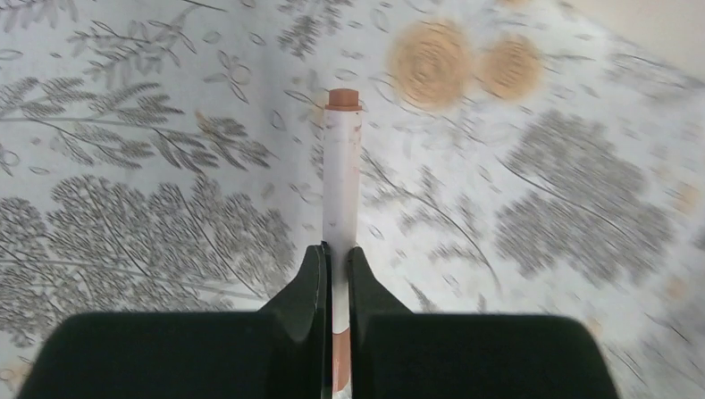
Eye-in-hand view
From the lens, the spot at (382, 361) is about 3.2 centimeters away.
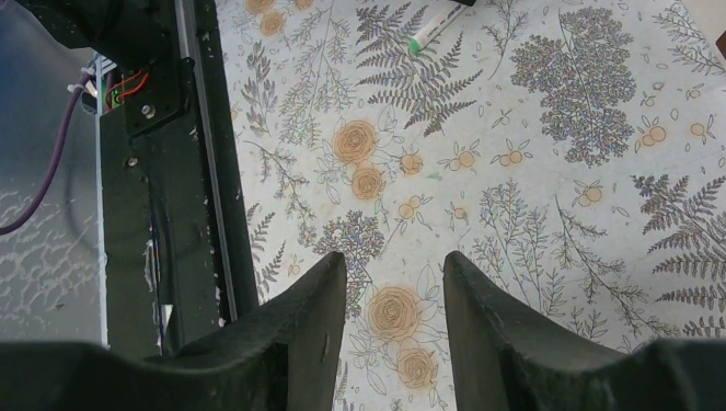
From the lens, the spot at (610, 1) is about 34.9 centimeters away.
